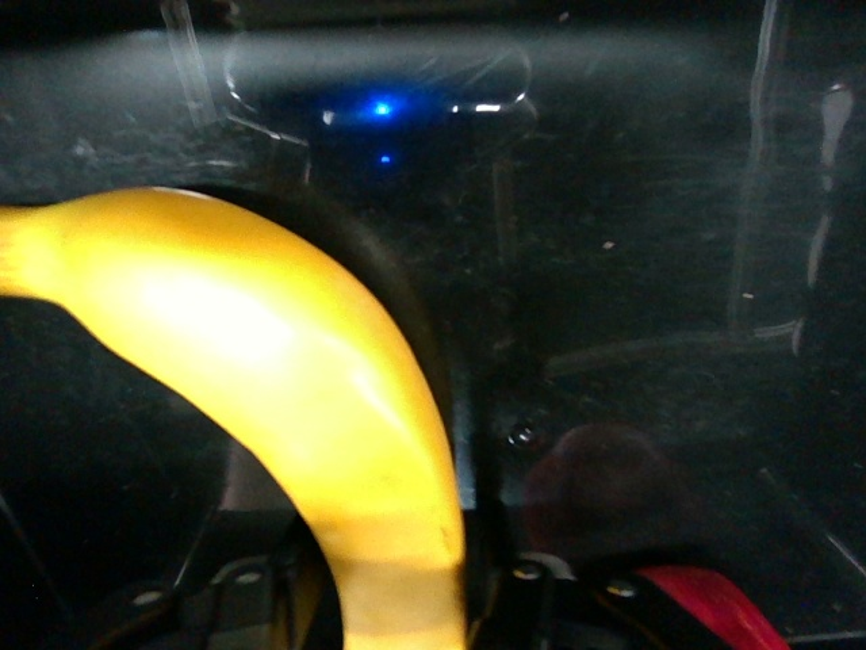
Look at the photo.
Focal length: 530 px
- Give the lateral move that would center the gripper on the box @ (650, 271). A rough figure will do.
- 6 cm to the right.
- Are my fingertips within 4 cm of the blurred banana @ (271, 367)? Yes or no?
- No.
